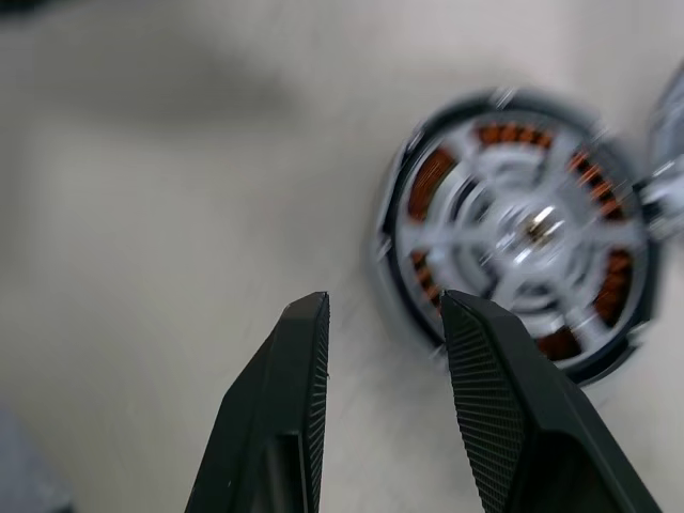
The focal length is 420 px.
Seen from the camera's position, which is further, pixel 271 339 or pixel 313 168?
pixel 313 168

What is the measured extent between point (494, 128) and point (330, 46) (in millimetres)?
66

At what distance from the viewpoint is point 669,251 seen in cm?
13.0

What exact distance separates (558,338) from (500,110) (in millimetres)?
74

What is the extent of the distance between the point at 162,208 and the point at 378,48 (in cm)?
9.6

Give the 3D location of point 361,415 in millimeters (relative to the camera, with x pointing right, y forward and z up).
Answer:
(7, 126, -47)

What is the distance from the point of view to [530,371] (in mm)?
65

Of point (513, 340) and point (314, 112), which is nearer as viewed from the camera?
point (513, 340)

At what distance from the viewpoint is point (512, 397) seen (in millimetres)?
63

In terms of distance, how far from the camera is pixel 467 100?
0.134 metres

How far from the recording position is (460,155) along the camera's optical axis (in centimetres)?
13.1

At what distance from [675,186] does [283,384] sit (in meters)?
0.131

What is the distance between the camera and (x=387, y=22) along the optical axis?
0.155m

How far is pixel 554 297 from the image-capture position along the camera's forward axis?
12.8 cm

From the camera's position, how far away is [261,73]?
0.147 m

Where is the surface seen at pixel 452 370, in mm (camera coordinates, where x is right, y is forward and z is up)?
(25, 93, -25)

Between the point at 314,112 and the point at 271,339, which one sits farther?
the point at 314,112

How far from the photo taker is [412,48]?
155 millimetres

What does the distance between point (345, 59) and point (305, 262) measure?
0.249 ft

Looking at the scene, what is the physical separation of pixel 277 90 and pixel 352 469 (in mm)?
127

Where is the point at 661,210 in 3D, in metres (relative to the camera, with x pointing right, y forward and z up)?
(0.099, 0.127, 0.015)
